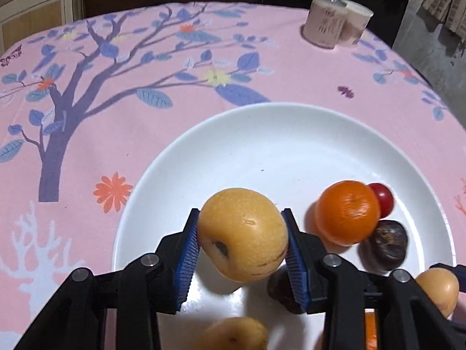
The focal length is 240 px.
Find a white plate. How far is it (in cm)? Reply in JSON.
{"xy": [282, 142], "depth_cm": 19.9}
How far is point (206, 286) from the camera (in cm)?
13.1
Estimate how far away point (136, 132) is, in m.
0.200
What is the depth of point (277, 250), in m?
0.088
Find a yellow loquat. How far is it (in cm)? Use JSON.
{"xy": [242, 234], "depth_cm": 8.7}
